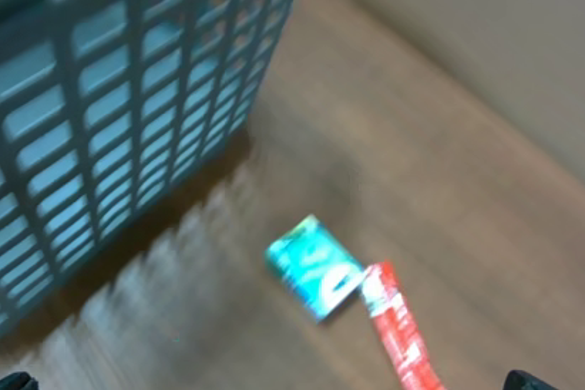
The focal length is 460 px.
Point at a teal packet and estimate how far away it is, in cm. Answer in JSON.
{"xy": [309, 261], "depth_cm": 38.4}
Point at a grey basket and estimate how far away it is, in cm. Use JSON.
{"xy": [22, 113], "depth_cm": 17.3}
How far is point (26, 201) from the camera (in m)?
0.221
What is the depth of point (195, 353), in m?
0.359
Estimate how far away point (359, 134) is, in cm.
49.8
